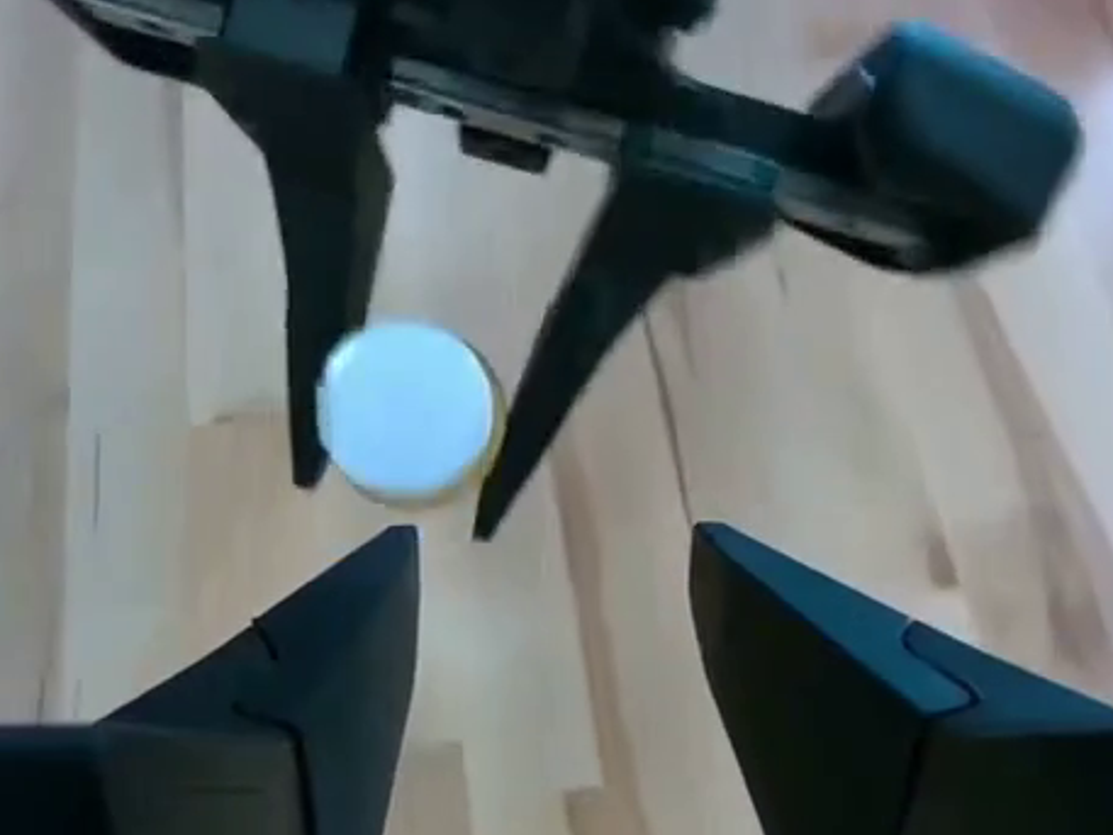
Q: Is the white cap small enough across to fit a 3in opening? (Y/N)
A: Y.
